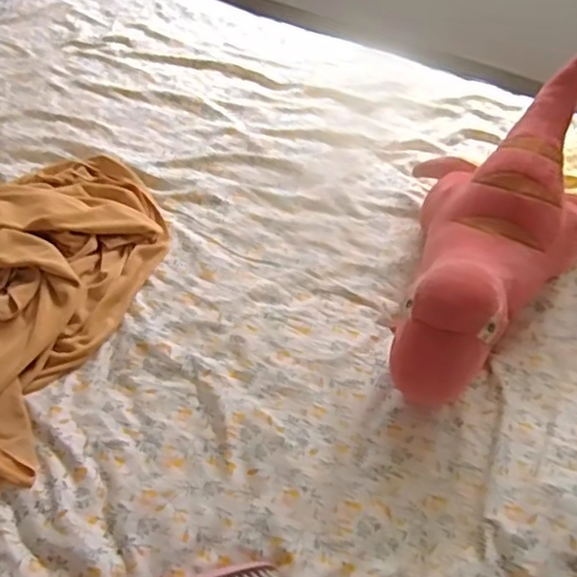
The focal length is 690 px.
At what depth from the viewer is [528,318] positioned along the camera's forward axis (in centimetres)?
116.0

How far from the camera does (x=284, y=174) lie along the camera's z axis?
1.36 meters

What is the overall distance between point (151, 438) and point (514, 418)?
497mm

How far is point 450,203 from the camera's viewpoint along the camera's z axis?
1154 millimetres

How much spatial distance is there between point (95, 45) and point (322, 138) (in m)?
0.63

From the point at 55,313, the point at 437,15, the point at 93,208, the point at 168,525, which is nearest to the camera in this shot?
the point at 168,525

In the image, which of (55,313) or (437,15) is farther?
(437,15)

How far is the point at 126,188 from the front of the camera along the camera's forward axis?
124.7cm

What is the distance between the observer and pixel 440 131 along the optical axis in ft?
4.82

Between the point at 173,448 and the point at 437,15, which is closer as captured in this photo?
the point at 173,448

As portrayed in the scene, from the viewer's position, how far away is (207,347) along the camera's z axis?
3.493 ft

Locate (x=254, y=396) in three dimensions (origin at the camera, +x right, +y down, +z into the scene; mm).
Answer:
(-57, 157, 1008)

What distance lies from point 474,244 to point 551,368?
0.695ft

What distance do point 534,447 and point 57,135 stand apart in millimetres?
1043

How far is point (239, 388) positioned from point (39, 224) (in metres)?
0.44

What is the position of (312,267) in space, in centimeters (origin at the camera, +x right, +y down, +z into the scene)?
(3.0, -3.6, 118.3)

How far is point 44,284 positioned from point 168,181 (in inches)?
14.30

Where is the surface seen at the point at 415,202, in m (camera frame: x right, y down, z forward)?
(0.220, -0.158, 1.332)

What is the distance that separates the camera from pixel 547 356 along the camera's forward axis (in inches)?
43.17

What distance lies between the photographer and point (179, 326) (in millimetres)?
1096

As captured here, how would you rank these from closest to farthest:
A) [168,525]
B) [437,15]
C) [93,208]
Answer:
[168,525] < [93,208] < [437,15]

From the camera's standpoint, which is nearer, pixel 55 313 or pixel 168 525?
pixel 168 525

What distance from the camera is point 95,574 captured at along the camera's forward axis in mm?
801
